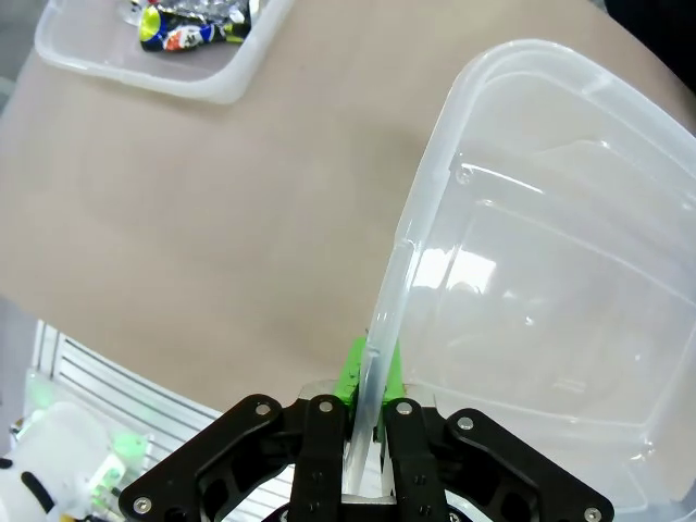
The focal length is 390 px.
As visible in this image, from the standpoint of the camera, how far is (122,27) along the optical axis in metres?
0.31

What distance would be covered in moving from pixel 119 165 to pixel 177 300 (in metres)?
0.14

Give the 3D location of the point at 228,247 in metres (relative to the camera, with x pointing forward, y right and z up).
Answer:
(0.343, -0.107, 0.017)

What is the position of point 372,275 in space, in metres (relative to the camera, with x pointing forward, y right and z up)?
(0.353, 0.022, -0.008)

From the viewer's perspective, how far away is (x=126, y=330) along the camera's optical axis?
13.58 inches

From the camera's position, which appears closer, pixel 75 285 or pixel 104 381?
pixel 75 285

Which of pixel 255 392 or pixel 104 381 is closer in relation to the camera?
pixel 255 392

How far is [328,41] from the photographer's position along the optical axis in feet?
1.07

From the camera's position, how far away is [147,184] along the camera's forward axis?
0.33 metres

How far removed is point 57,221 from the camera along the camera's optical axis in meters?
0.33

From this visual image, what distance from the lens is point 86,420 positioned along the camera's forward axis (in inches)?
18.69

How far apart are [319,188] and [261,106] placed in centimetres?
9.3

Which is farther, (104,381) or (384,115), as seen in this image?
(104,381)

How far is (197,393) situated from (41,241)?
23.4 centimetres

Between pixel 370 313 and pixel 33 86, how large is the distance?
45.2 cm

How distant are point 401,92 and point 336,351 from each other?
0.25 metres

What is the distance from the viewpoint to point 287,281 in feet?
1.15

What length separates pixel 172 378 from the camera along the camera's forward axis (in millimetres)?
353

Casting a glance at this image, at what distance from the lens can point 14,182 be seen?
31.8 centimetres

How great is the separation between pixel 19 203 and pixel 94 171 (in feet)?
0.38

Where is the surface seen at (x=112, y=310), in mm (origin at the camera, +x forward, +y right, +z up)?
(342, -234, -43)
